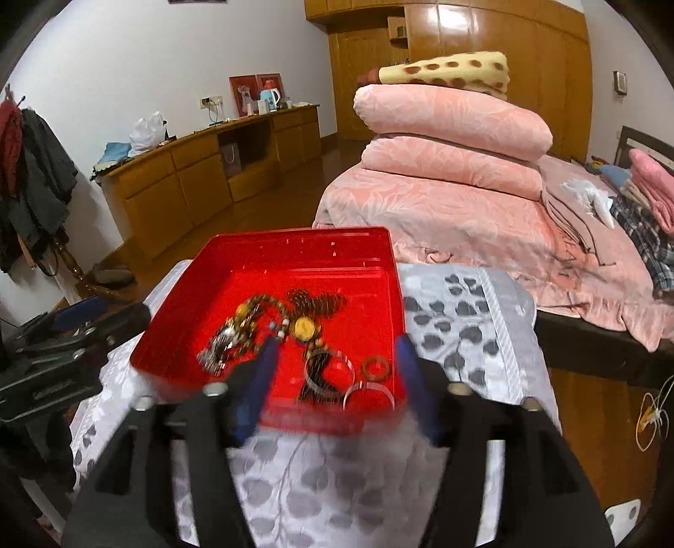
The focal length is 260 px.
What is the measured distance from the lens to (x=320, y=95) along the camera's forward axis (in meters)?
2.97

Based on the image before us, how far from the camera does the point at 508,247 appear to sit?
1.806 ft

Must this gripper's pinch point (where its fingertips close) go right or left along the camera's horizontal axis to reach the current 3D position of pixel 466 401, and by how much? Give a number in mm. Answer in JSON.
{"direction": "right", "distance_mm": 39}

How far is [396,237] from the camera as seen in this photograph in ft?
2.25

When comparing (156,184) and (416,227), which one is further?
(156,184)

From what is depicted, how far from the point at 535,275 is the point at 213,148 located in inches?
73.15

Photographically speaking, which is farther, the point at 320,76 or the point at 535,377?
the point at 320,76

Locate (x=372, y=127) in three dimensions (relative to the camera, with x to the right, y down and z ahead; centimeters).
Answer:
(11.5, -50.4, 76.9)

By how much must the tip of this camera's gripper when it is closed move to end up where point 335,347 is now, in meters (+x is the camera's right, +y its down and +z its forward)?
(-0.004, 0.038, 0.136)

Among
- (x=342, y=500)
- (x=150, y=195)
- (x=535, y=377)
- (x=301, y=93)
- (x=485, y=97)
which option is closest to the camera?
(x=342, y=500)

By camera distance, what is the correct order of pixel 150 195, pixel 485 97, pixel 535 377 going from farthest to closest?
pixel 150 195
pixel 485 97
pixel 535 377

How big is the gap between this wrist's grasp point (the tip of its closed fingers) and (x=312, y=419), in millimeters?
77

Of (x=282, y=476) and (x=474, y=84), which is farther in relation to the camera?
(x=474, y=84)

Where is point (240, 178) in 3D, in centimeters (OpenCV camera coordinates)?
(-72.6, -73.0, 173.3)

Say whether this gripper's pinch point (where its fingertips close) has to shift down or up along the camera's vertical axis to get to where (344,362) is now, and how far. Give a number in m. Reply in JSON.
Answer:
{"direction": "down", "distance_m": 0.049}

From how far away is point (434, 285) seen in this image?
0.32m

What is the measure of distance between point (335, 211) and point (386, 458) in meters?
0.65

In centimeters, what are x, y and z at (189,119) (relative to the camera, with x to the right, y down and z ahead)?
(-121.5, -128.1, 157.1)

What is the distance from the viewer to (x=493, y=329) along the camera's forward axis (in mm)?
255

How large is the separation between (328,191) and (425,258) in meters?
0.34

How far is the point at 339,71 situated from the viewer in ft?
9.59

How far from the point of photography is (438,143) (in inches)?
26.95

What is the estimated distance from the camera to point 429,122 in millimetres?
638

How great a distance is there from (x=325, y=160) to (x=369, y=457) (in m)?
2.80

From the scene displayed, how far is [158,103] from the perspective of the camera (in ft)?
4.14

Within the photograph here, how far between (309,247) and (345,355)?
0.509ft

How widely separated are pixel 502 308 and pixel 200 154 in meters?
1.77
